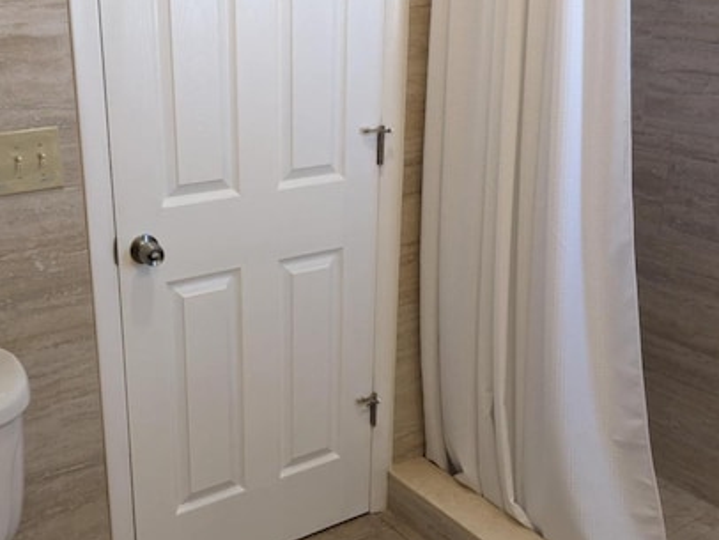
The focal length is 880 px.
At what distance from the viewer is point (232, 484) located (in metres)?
2.15

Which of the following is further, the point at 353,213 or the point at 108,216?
the point at 353,213

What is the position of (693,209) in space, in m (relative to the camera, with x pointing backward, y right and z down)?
(-2.40, 0.88, -0.16)

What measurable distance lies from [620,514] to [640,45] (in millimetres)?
1241

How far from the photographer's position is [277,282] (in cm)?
206

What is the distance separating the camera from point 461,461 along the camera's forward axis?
2.35m

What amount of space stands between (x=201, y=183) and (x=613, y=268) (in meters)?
0.89

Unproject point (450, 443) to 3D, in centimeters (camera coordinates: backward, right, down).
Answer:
(-238, 24, 46)

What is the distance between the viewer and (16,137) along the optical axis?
1587 mm

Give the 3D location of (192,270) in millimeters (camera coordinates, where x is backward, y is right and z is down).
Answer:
(-1903, -364, 0)

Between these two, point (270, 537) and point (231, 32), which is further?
point (270, 537)

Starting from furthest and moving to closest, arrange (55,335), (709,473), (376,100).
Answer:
(709,473) > (376,100) > (55,335)

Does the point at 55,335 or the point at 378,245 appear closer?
the point at 55,335

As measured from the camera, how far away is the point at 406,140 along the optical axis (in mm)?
2190

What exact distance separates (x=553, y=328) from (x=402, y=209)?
0.51 meters

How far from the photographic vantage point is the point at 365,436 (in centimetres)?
237

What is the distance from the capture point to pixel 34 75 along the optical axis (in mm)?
1580

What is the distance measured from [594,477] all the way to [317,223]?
84cm

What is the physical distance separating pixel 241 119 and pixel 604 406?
1.01 meters

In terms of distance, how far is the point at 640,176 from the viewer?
8.27 feet

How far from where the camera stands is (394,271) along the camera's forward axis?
7.45ft

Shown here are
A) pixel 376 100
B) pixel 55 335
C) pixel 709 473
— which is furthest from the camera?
pixel 709 473

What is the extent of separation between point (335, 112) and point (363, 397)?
0.76 meters
